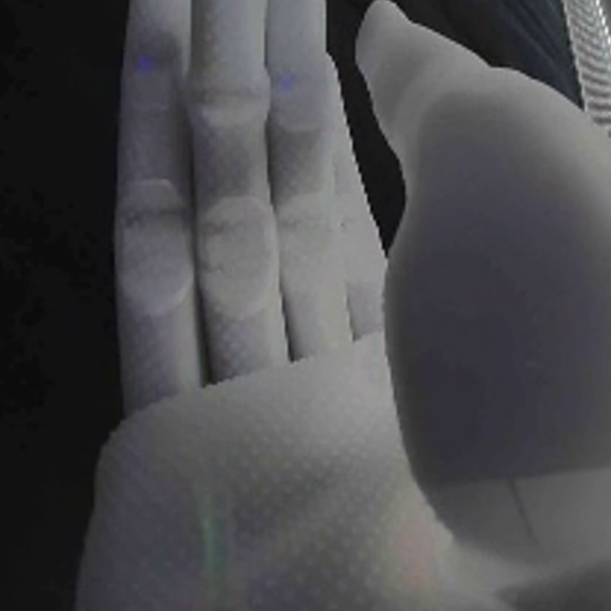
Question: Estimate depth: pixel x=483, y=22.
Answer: About 109.4 centimeters.

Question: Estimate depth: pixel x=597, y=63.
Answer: About 132.0 centimeters.

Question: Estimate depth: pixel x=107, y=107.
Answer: About 55.4 centimeters.

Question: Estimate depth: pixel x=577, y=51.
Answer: About 144.2 centimeters.

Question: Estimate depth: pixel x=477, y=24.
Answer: About 107.1 centimeters.

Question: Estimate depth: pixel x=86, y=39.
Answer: About 53.8 centimeters.

